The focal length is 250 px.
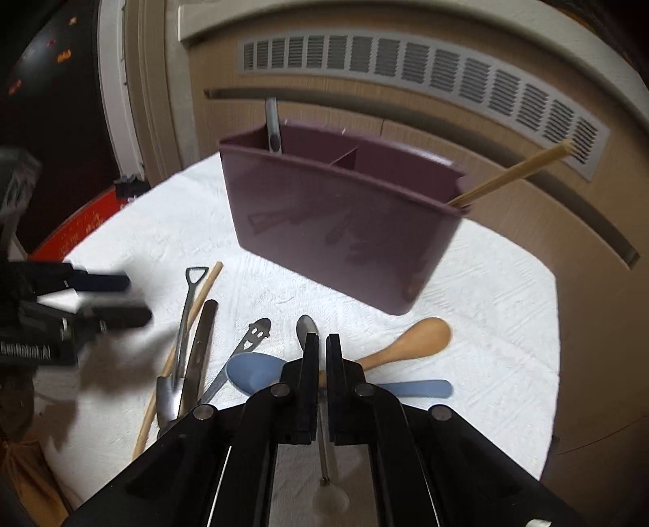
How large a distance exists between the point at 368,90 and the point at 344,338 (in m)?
0.31

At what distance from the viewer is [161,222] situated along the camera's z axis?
0.27 meters

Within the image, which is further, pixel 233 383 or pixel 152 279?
pixel 152 279

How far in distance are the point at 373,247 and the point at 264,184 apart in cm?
8.8

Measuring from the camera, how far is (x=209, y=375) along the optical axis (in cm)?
15.5

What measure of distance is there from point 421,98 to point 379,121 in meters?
0.07

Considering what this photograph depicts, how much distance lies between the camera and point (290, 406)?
0.237ft

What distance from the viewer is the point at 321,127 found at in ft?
0.65

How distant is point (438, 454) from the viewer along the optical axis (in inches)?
1.88

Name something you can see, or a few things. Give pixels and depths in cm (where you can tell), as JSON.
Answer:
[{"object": "blue spoon", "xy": [252, 371], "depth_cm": 14.7}, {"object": "red mat", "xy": [77, 231]}, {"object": "vent grille", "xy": [406, 65]}, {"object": "wooden spoon", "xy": [414, 343], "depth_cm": 17.5}, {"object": "purple divided caddy", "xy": [337, 215], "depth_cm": 15.8}, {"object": "metal spoon", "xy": [306, 326], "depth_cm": 18.1}]

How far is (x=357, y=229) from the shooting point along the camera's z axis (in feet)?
0.52

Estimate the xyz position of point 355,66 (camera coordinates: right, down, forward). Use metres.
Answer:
(0.043, -0.283, 0.252)

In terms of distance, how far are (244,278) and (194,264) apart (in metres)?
0.06

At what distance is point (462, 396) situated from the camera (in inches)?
5.99

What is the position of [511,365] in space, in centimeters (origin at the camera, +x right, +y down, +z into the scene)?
(16.7, 8.1, 16.6)

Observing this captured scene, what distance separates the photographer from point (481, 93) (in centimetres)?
19.0

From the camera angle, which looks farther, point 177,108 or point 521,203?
point 177,108

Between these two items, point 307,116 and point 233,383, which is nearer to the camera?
point 233,383
